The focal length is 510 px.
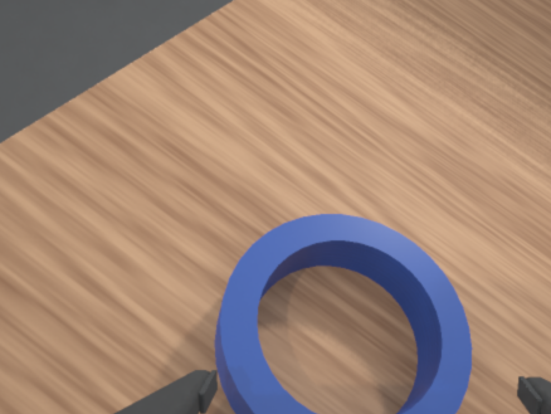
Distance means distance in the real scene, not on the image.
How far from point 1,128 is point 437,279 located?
1185 millimetres

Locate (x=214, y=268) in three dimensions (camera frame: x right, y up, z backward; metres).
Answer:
(-0.026, -0.027, -0.225)

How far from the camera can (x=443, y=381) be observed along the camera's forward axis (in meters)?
0.188

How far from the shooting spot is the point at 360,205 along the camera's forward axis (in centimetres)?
25.9

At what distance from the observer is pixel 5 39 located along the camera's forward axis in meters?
1.330

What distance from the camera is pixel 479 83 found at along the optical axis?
0.335m

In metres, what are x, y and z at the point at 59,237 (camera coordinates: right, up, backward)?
(-0.087, -0.013, -0.220)

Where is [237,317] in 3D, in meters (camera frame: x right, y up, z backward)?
(-0.014, -0.041, -0.189)

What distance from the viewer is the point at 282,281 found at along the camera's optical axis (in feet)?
0.746

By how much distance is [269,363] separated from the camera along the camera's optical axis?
206 mm

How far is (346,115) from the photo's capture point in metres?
0.293

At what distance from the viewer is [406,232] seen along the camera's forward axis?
256mm

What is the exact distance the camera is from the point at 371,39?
336 millimetres
